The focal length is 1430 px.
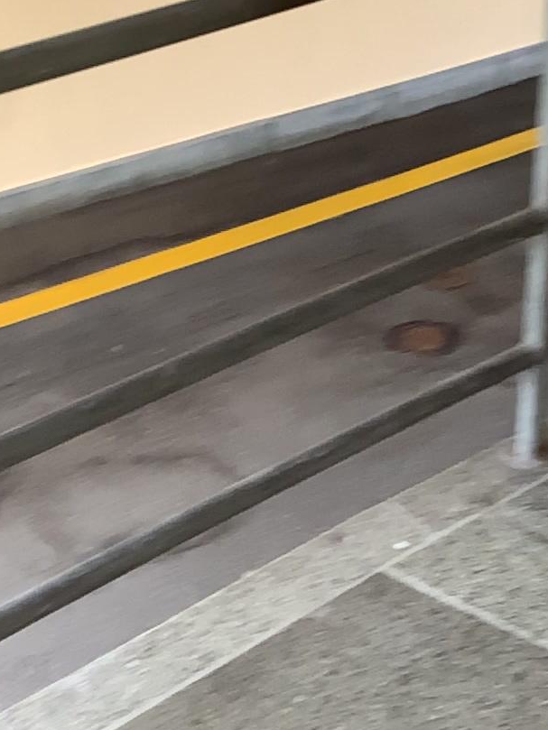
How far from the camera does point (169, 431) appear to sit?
433 centimetres

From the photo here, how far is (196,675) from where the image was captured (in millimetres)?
2111

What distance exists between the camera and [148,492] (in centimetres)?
401

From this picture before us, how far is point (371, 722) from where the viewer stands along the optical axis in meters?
2.00

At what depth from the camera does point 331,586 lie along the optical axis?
227 centimetres

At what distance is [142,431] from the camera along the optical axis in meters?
4.38

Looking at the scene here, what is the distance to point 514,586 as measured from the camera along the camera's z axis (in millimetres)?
2232
